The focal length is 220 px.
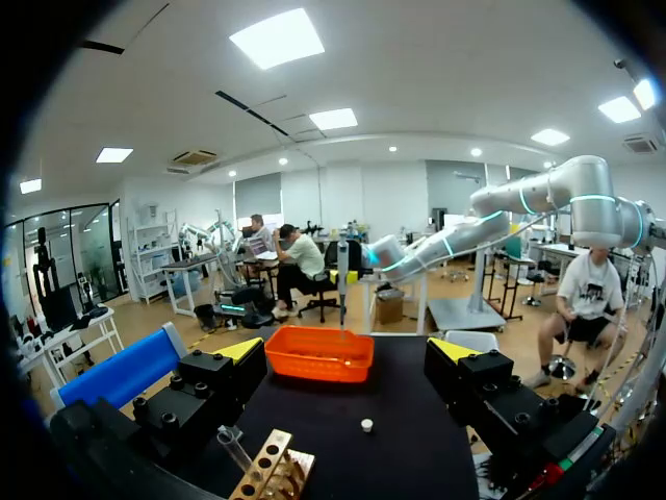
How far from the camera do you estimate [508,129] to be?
2350mm

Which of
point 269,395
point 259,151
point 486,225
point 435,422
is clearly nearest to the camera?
point 435,422

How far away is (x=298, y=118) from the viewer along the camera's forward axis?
101.33 inches

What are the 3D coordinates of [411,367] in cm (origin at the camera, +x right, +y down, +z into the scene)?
(19.7, 30.6, 56.0)

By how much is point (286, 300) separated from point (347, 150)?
3.214 metres

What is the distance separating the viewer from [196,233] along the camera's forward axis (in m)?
2.330

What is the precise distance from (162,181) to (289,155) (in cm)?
300.9

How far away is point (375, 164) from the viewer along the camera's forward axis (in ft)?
16.341

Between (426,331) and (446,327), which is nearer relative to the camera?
(446,327)

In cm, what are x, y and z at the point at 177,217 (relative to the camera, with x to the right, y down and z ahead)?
(-368.6, -95.9, 384.5)

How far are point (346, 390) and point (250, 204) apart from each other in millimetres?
6244

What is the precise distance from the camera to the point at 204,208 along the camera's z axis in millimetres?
4895

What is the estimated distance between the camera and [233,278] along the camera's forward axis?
9.061ft

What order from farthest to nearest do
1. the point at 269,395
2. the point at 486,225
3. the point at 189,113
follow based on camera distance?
the point at 189,113 > the point at 486,225 > the point at 269,395

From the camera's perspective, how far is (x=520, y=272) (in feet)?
9.970

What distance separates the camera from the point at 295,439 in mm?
337

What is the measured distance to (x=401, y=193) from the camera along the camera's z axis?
16.512 ft

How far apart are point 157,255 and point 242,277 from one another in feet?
7.639

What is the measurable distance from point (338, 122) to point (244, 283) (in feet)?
8.859

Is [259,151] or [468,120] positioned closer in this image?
[468,120]

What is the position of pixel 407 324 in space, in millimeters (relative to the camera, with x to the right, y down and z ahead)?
(720, 718, 2327)

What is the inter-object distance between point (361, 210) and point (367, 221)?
0.319 metres

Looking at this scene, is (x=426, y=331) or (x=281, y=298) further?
(x=281, y=298)
